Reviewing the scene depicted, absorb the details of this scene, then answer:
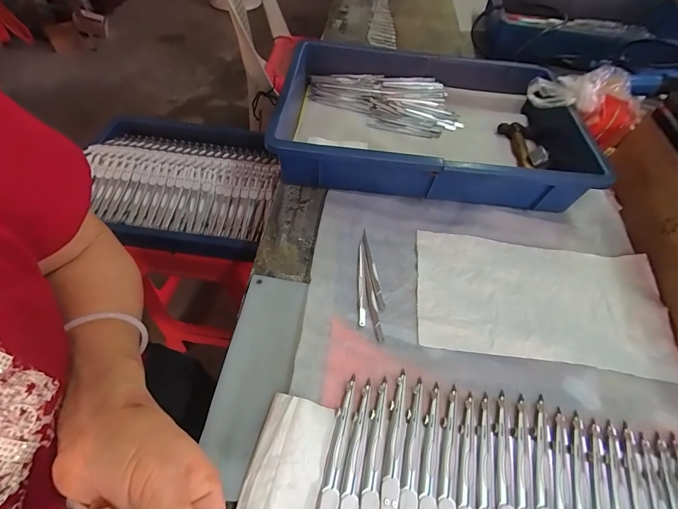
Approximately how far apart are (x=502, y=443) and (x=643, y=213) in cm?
35.2

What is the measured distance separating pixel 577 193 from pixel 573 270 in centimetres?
10.0

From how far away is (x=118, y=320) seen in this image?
10.30 inches

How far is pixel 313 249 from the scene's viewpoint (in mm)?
398

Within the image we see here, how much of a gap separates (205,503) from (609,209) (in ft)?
1.80

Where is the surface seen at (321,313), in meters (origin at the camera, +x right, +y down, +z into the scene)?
(-0.019, 0.062, 0.339)

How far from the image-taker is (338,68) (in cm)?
57.3

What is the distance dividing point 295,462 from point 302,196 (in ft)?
1.02

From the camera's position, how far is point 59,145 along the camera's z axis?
25.6cm

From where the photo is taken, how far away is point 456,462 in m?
0.28

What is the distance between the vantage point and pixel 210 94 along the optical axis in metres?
1.69

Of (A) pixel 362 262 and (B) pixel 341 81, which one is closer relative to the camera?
(A) pixel 362 262

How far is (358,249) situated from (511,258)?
0.633 feet

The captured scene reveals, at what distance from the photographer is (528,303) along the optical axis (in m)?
0.37

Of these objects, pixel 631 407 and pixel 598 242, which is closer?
pixel 631 407

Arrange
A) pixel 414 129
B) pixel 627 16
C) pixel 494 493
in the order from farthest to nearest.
pixel 627 16
pixel 414 129
pixel 494 493

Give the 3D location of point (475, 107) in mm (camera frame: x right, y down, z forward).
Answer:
(245, -265, 584)

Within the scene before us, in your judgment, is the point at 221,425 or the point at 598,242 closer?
the point at 221,425

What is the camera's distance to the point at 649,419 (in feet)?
1.00

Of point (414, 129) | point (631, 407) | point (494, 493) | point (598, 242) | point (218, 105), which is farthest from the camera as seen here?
point (218, 105)

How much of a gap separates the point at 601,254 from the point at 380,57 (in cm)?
44.6

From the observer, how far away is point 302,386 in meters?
0.29

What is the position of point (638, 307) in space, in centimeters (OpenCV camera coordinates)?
(34.4, 6.1, 37.3)
